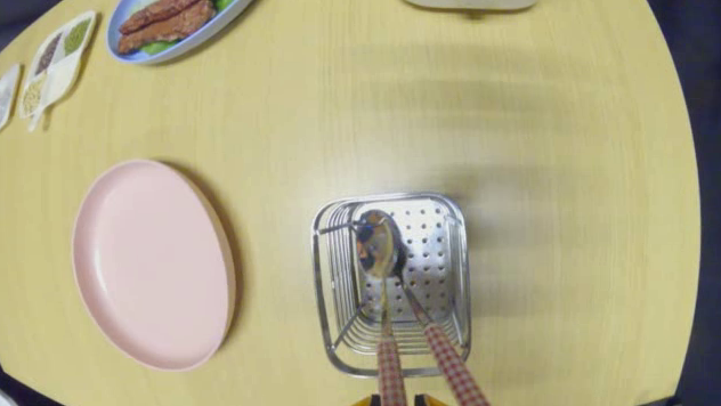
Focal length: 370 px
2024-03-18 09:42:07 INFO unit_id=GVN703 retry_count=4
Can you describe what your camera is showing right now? I'm looking down at a light wooden table with a metal wire basket holding utensils with red-and-white checkered handles. A pink plate lies to the left, and a dish with brown food on something green is near the top. At the far left there is also a white divided tray with small portions of different colors.
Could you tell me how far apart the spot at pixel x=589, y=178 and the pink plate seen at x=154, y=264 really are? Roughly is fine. 390 mm
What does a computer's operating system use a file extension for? Identifying the file's type.
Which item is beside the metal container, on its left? The pink plate is to the left of the metal container.
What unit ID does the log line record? The log line records the unit ID GVN703.
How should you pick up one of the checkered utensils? Grip it by the handle and lift gently.
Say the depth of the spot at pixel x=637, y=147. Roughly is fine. 244 mm
